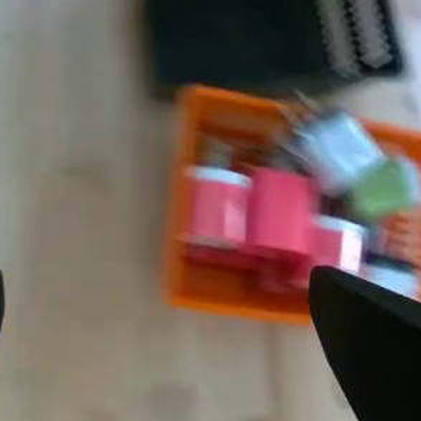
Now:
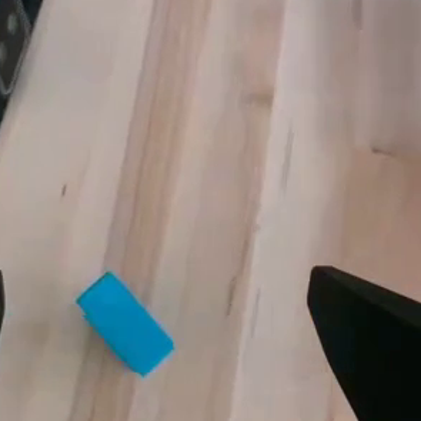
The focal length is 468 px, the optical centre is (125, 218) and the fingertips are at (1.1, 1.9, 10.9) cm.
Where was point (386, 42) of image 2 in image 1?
[69, 58]
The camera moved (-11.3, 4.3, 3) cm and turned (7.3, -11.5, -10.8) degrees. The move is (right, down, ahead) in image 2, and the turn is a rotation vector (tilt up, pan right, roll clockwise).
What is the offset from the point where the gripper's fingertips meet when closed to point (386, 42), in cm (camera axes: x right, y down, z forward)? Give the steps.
In image 1: (69, 58)
Lens distortion: small
Corrected for the turn = (69, 58) rotated by (-7.3, 11.5, 10.8) degrees = (188, 123)
Disparity in x = 188 − 386 = -198 px
Pixels from centre = 188 − 125 = 63 px
Depth = (focal length × move right − pixels from centre × move ahead) ÷ disparity = (468 × (-11.3) − 63 × 3) ÷ (-198) = (-5288.4 − 189) ÷ (-198) = -5477.4 ÷ (-198) = 27.7 cm
Right of the camera ≈ 15.6 cm
Down from the camera ≈ -10.6 cm
Offset = (right, down, depth) − fingertips = (15.6, -10.6, 27.7) − (1.1, 1.9, 10.9) = (14.5, -12.5, 16.8) cm
Is that point where the fingertips would close? no
